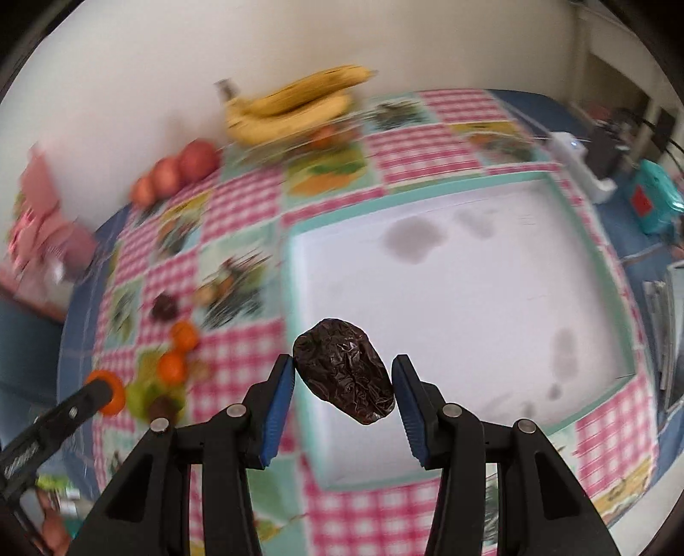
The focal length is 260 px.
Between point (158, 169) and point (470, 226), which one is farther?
point (158, 169)

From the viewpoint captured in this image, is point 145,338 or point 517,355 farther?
point 145,338

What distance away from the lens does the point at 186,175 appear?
0.370m

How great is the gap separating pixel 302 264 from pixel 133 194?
1.469ft

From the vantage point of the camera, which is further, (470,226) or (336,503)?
(470,226)

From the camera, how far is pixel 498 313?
0.195m

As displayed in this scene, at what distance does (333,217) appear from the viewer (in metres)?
0.243

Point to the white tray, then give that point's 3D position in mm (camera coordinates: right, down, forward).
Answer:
(470,273), at (115, -18, 214)

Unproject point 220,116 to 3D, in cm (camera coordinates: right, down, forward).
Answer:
(-22.5, -33.1, 37.0)

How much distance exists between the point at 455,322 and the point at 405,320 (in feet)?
0.141

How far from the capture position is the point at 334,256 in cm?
25.4

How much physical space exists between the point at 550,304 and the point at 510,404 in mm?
97

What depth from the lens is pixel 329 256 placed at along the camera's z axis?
255mm

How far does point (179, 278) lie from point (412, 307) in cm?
29.5

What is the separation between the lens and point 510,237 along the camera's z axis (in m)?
0.215

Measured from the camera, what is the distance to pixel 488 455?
0.060 metres

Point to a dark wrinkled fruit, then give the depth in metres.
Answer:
(344,370), 0.108 metres

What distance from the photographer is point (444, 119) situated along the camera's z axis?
312 mm

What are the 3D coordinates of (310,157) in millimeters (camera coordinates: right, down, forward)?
(-43, -192, 331)
